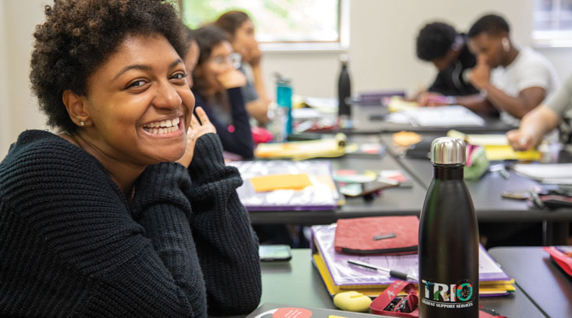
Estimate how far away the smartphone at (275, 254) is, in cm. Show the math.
Edge pixels: (258, 253), (291, 253)
Actual span across the line of sight ≈ 7.0 cm
Span in pixels = 291 − 258 = 33 px
Focal length ≈ 600 px
Depth = focal length × actual span / span in pixels = 600 × 7.0 / 33 = 127.3 cm
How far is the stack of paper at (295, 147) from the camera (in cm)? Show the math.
Edge pixels: (255, 156), (345, 144)
Actual span across the line of sight ≈ 35.6 cm
Span in pixels = √((345 − 255)² + (156 − 144)²) = 91 px
Depth = focal length × actual span / span in pixels = 600 × 35.6 / 91 = 234.7 cm
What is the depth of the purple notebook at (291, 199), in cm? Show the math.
Edge pixels: (237, 193), (338, 191)
Actual span across the line of sight ≈ 28.0 cm
Span in pixels = √((338 − 237)² + (193 − 191)²) = 101 px
Depth = focal length × actual span / span in pixels = 600 × 28.0 / 101 = 166.3 cm
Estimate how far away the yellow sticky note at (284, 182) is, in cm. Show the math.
Edge pixels: (251, 184), (310, 180)
Actual span across the line of sight ≈ 17.4 cm
Span in pixels = √((310 − 251)² + (184 − 180)²) = 59 px
Depth = focal length × actual span / span in pixels = 600 × 17.4 / 59 = 176.9 cm
